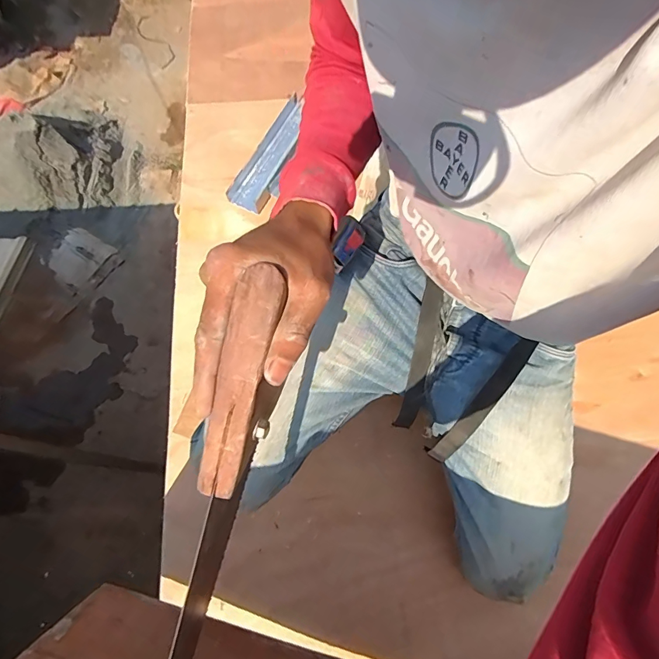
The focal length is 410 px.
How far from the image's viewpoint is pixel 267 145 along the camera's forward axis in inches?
35.98

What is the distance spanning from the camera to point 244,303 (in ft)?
0.80

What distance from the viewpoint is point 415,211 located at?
41.1cm

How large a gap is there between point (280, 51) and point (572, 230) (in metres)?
1.08

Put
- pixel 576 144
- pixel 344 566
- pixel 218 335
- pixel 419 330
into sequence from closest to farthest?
1. pixel 576 144
2. pixel 218 335
3. pixel 419 330
4. pixel 344 566

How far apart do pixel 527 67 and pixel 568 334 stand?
0.601ft

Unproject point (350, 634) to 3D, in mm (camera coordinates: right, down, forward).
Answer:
(31, 448, 596)

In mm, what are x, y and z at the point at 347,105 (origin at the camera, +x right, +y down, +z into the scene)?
(16, -200, 363)

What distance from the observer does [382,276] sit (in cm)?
50.4

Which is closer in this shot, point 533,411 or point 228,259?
point 228,259

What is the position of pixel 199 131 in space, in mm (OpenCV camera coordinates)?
(-303, -460, 944)

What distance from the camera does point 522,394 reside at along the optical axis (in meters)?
0.50

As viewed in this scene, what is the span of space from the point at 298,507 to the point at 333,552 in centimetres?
8.8

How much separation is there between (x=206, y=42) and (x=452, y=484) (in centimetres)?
117.2

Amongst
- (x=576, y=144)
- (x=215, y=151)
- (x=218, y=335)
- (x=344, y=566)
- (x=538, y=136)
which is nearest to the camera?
(x=576, y=144)

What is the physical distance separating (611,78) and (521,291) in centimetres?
14.5

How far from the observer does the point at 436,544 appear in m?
0.65

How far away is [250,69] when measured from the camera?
101.2cm

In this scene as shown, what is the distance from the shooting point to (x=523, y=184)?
0.774 feet

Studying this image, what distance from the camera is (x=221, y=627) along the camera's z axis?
55.9 centimetres

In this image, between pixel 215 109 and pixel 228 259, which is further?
pixel 215 109

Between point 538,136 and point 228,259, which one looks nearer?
point 538,136

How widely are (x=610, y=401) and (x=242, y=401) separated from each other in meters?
0.77
